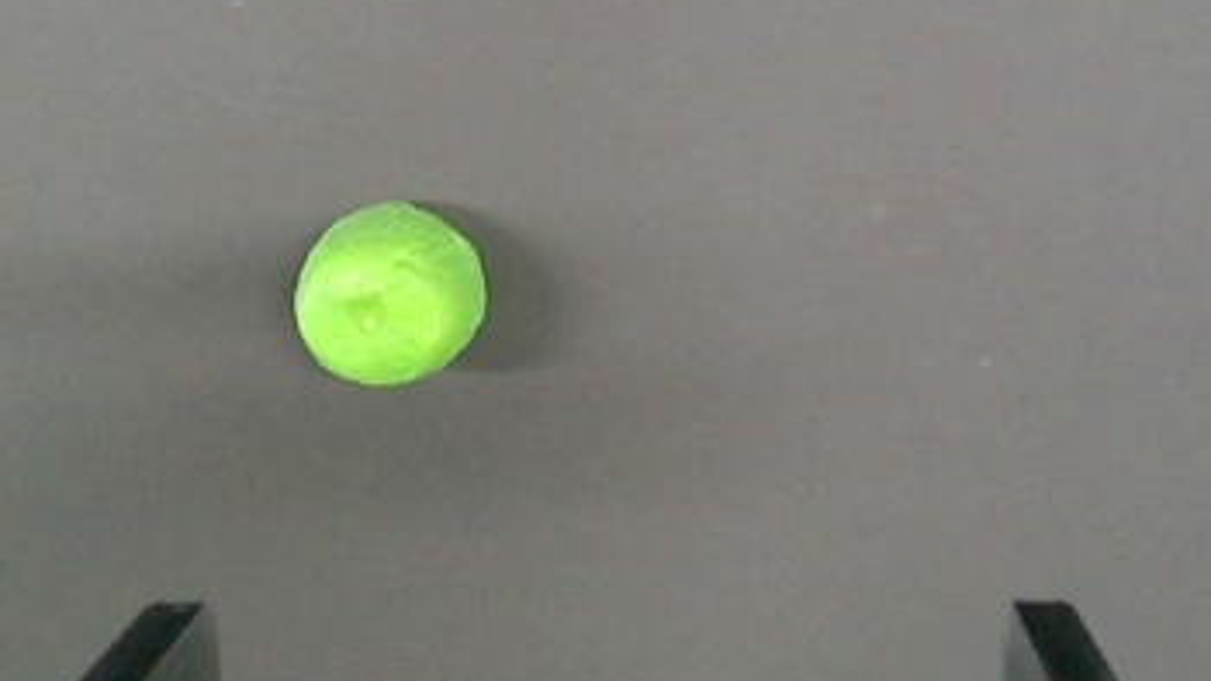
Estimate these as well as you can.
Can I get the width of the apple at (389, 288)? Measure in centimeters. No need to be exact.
8 centimeters

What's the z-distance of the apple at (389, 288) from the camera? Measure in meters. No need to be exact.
0.54 meters

